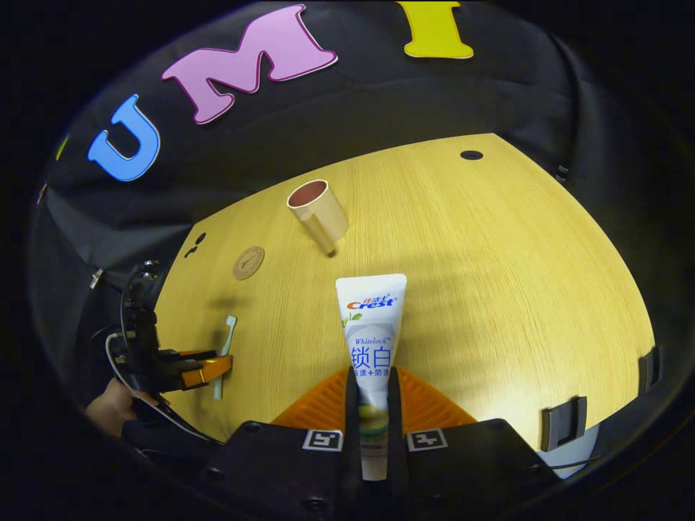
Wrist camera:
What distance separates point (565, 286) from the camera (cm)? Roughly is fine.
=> 20 cm
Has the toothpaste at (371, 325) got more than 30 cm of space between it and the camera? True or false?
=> false
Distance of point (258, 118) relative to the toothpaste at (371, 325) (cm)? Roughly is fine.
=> 57 cm
